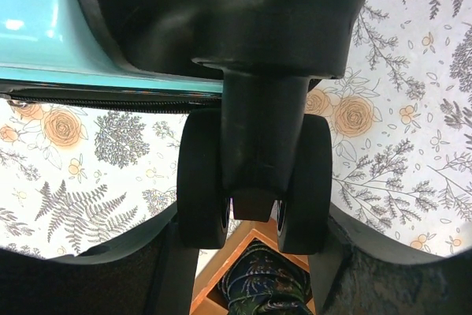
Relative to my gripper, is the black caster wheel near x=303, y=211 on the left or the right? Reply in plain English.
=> With respect to the fingers, the black caster wheel near x=303, y=211 is located on the right.
